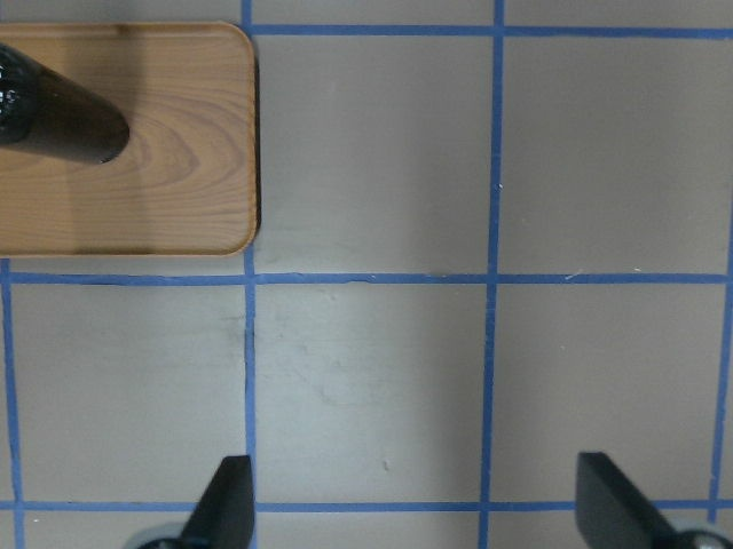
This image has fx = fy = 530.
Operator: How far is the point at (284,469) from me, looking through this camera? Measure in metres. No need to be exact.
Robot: around 0.54 metres
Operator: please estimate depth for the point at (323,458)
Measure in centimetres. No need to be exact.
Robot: around 54 centimetres
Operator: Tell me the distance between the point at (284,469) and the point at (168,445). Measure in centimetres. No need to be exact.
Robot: around 12 centimetres
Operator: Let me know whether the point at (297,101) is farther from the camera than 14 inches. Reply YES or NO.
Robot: YES
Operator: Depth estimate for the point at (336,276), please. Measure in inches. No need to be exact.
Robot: around 21 inches
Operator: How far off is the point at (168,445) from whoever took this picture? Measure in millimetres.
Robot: around 540 millimetres
